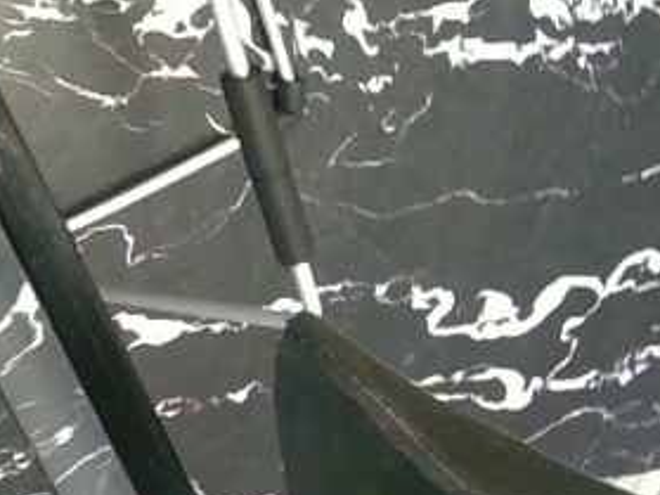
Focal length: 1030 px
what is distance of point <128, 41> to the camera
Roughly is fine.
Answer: roughly 34 centimetres
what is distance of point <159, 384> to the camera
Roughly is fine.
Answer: roughly 41 centimetres
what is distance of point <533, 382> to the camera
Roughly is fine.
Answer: roughly 50 centimetres
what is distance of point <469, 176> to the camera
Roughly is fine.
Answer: roughly 44 centimetres
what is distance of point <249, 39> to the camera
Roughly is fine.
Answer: roughly 36 centimetres
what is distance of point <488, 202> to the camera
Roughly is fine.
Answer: roughly 45 centimetres
